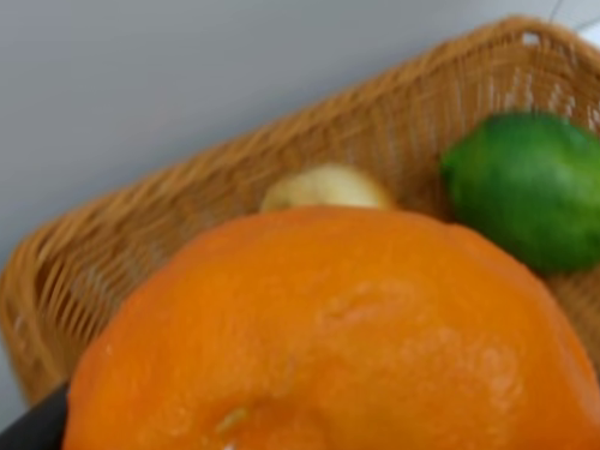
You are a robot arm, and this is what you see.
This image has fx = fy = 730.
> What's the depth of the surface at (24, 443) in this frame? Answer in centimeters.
Roughly 9.8 cm from the viewpoint.
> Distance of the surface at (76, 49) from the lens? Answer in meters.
Approximately 0.304 m.
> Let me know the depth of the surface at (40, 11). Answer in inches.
Approximately 11.1 in.
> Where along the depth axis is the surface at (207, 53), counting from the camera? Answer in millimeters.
About 345 mm.
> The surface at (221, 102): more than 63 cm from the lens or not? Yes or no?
No
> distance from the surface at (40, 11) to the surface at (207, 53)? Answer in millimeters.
It comes to 84 mm.
